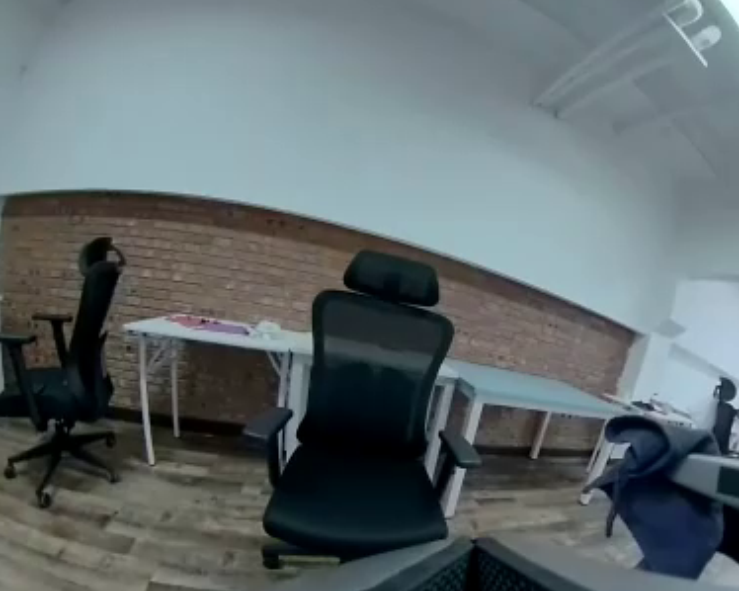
Of point (338, 406) and point (686, 230), which sits deeper in the scene?
(a) point (338, 406)
(b) point (686, 230)
=> (b)
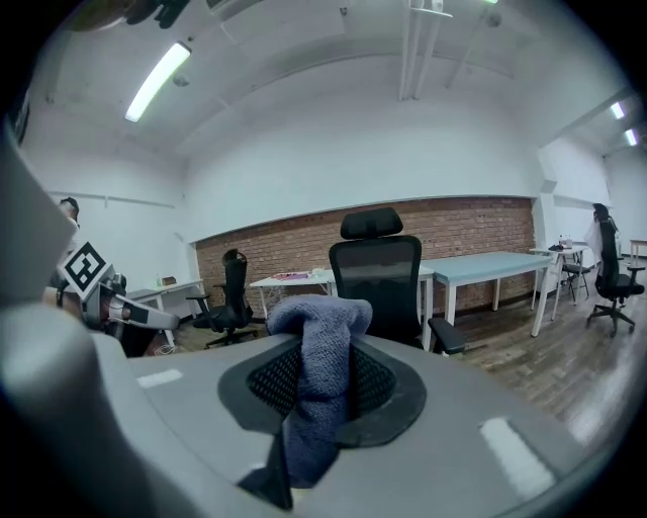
Of point (196, 272) and point (377, 203), which sits deeper in the scene?
(a) point (196, 272)
(b) point (377, 203)
=> (a)
